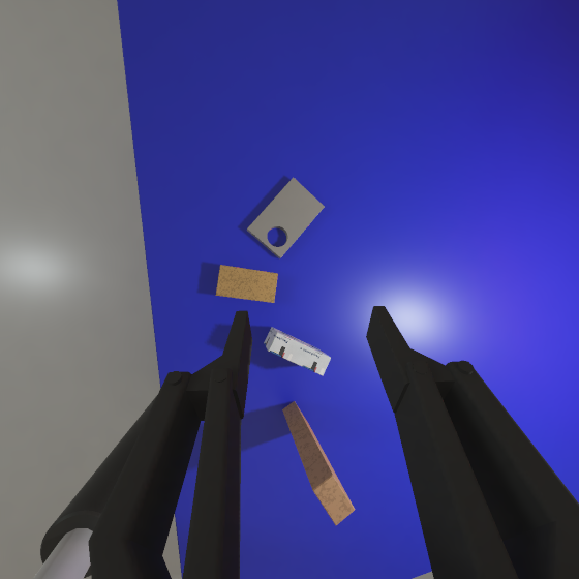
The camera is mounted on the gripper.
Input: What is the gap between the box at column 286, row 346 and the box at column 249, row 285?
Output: 1.5 in
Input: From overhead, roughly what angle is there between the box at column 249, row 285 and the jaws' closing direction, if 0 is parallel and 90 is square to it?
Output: 10 deg
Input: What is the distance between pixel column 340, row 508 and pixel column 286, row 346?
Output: 7.0 in
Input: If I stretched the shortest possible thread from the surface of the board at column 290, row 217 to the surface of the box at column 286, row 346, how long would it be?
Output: 4.3 in
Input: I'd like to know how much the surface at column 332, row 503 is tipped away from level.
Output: 0 deg
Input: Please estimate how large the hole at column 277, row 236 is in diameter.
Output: 1.3 in
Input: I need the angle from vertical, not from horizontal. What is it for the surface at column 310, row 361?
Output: 90 deg
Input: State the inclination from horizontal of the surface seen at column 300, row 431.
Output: 90 deg
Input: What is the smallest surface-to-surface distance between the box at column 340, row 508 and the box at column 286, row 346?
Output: 2.5 in
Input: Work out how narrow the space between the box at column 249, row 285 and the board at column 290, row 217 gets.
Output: 1.0 in
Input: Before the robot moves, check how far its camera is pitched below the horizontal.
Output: 79 deg
